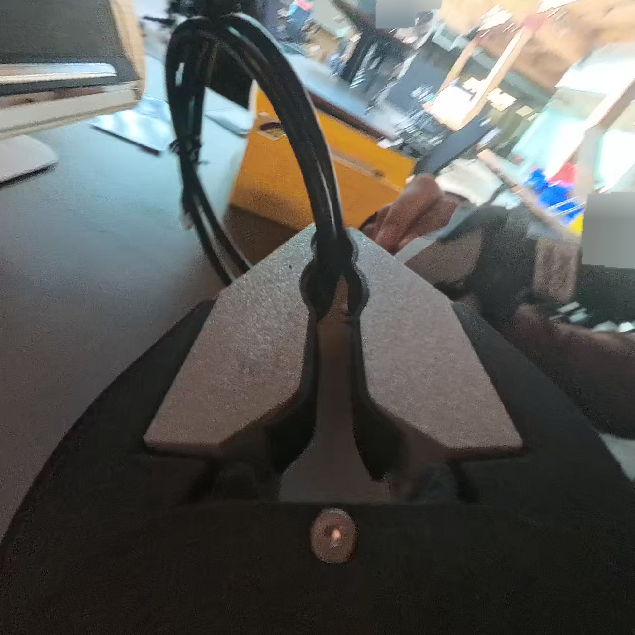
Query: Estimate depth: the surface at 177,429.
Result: 71 millimetres.
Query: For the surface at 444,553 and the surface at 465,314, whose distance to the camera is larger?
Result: The surface at 465,314.
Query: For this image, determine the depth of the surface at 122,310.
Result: 261 millimetres.
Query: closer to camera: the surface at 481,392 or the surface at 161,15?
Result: The surface at 481,392.
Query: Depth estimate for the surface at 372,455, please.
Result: 80 millimetres.
